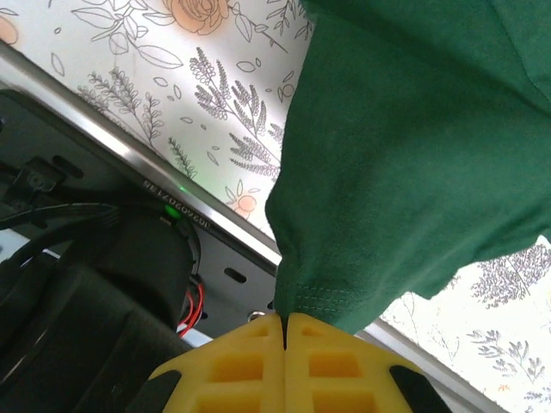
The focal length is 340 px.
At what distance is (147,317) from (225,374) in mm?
46

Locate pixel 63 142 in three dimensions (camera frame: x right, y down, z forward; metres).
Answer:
(-0.108, -0.032, 0.166)

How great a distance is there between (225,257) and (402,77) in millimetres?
140

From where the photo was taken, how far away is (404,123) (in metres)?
0.161

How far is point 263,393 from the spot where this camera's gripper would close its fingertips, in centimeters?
3.7

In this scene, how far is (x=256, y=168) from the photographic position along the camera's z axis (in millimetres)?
187

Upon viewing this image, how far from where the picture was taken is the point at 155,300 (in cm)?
14.3

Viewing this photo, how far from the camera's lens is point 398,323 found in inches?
9.95

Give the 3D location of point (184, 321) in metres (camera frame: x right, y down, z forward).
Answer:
(-0.063, 0.077, 0.224)

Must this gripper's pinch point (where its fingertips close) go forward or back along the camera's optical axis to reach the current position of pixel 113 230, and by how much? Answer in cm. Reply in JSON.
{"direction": "forward", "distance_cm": 6.1}

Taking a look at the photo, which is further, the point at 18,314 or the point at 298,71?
the point at 298,71

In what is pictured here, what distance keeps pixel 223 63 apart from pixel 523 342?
31.4 centimetres

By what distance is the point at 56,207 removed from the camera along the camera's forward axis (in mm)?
180

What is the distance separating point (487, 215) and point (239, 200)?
0.144 metres

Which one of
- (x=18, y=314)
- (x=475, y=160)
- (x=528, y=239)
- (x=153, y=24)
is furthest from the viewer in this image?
(x=528, y=239)

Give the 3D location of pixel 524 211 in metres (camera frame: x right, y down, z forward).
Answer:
(0.147, 0.002, 0.198)

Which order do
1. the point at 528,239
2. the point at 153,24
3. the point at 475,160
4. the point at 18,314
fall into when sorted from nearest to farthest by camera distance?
the point at 18,314, the point at 153,24, the point at 475,160, the point at 528,239

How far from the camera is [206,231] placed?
0.197 m

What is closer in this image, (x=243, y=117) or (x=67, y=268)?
(x=67, y=268)

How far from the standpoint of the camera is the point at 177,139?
17.6 cm

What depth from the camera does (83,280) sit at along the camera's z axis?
3.59 inches

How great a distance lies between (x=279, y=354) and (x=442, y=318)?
0.230m

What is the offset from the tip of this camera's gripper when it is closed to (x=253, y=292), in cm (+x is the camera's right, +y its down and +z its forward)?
(-1.8, 2.3, 12.9)

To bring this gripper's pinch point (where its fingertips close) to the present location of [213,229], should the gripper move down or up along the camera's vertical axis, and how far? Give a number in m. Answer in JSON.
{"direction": "up", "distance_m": 0.021}

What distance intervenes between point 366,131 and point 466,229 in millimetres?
91

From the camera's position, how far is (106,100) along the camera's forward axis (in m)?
0.164

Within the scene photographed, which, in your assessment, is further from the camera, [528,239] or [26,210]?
[528,239]
